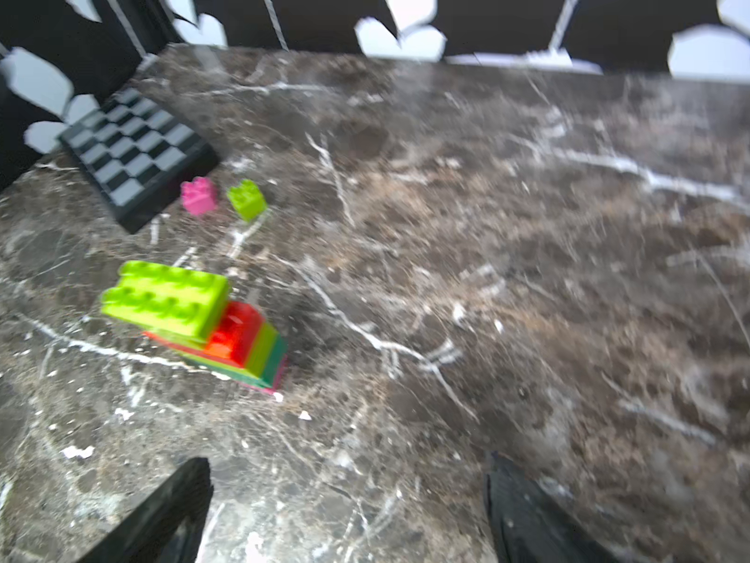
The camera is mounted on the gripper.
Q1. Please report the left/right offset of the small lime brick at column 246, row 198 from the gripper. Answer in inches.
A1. 4.4in left to line up with the small lime brick at column 246, row 198.

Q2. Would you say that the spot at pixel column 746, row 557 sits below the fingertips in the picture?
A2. Yes.

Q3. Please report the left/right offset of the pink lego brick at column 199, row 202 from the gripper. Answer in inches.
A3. 6.8in left to line up with the pink lego brick at column 199, row 202.

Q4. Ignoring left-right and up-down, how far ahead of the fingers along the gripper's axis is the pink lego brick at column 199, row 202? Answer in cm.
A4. 31.1cm.

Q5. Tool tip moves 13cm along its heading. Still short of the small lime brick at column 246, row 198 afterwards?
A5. Yes

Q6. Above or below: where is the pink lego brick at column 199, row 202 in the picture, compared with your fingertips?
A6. In the picture, the pink lego brick at column 199, row 202 is above the fingertips.

